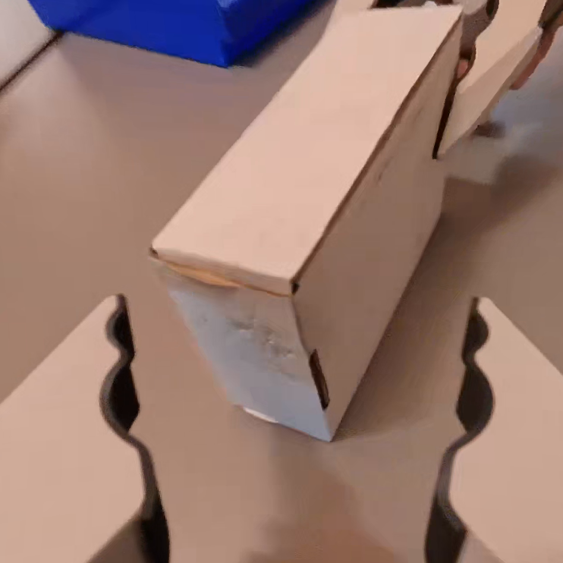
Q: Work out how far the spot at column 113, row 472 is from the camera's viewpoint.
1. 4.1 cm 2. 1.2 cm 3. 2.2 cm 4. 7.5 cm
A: 4
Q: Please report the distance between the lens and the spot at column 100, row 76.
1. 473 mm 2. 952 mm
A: 1
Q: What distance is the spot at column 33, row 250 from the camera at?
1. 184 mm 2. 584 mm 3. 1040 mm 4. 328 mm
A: 4
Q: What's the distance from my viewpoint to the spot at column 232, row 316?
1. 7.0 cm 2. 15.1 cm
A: 2
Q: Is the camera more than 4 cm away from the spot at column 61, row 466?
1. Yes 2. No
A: 1
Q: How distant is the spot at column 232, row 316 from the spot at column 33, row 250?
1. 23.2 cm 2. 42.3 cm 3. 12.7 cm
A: 1
